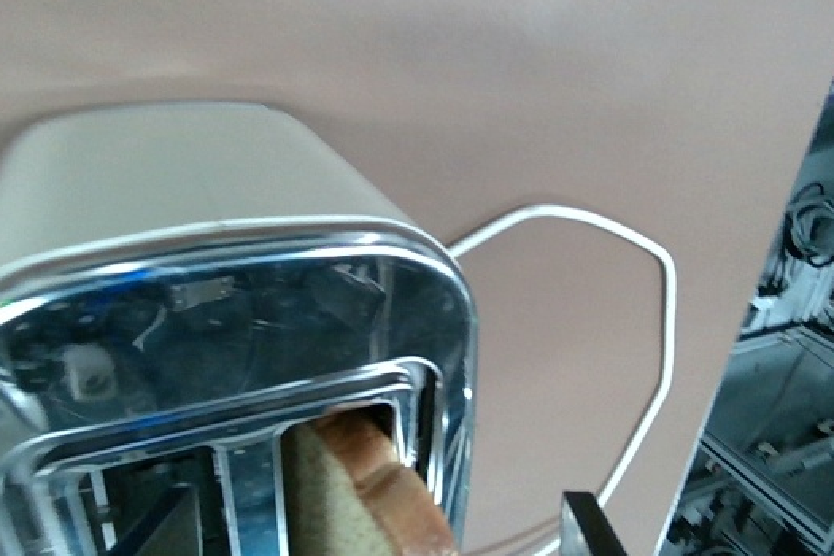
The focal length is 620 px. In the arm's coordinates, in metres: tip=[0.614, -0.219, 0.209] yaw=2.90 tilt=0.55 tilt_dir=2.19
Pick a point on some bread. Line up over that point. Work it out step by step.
Bread: pixel (375, 555)
Spot straight below the gripper: (343, 427)
Gap right in the picture ≈ -0.002 m
Gap up in the picture ≈ -0.026 m
Picture right, in the arm's axes = (cos(yaw), sin(yaw)) = (cos(2.90), sin(2.90)) = (-0.971, 0.239)
Picture up, in the arm's axes = (-sin(yaw), cos(yaw)) = (-0.239, -0.971)
Move = gap right × picture right + gap up × picture up = -0.002 × (-0.971, 0.239) + (-0.026) × (-0.239, -0.971) = (0.008, 0.025) m
New position = tip + move = (0.614, -0.219) + (0.008, 0.025) = (0.622, -0.194) m
Distance to move = √(0.008² + 0.025²) = 0.026 m
Lined up to begin with (within 0.02 m)? 0.026 ≥ 0.02, so no
